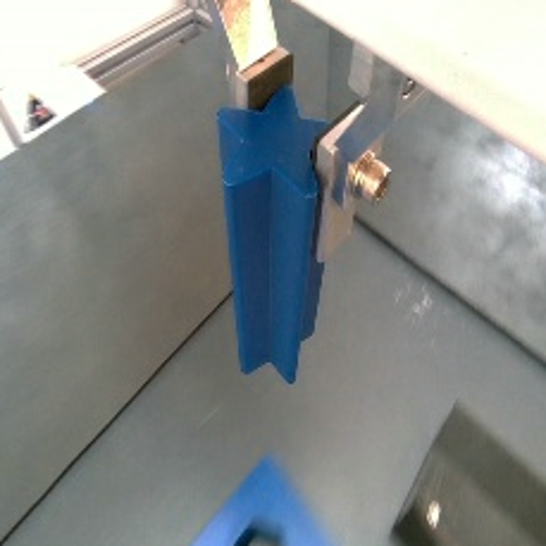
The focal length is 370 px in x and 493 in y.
The dark fixture seen at column 482, row 499 is at a depth of 34 cm.
The board seen at column 256, row 537 is at a depth of 31 cm.
The spot at column 485, row 172 is at a depth of 43 cm.
The spot at column 182, row 36 is at a depth of 85 cm.
